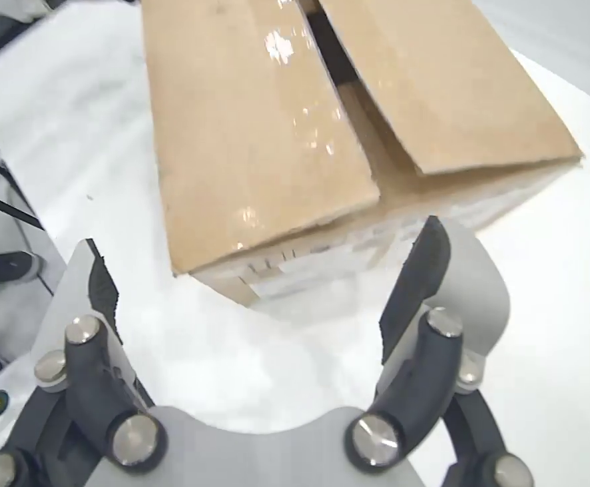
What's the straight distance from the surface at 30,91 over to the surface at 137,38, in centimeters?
Approximately 18.4 centimeters
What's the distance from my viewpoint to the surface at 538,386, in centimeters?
Approximately 29.9 centimeters
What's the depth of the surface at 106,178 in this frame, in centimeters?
Approximately 38.0 centimeters
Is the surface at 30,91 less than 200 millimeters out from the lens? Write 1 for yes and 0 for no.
0
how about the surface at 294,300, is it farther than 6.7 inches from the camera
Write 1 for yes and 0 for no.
1
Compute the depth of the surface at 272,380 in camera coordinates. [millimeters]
Approximately 312 millimeters
